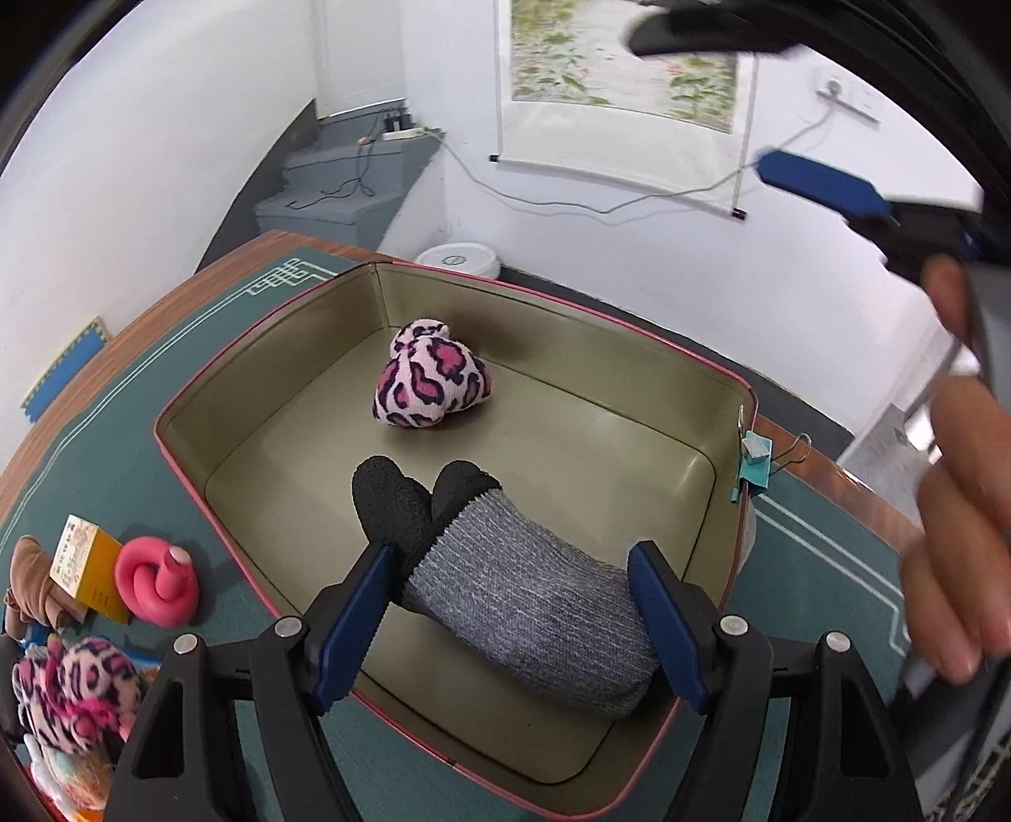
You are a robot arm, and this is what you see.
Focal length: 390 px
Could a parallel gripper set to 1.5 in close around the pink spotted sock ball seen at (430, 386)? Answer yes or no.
No.

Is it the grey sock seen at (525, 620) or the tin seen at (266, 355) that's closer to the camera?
grey sock

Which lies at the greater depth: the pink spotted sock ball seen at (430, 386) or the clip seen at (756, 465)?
pink spotted sock ball

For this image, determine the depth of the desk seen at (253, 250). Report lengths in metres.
0.43

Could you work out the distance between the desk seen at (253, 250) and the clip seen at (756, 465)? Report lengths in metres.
0.64

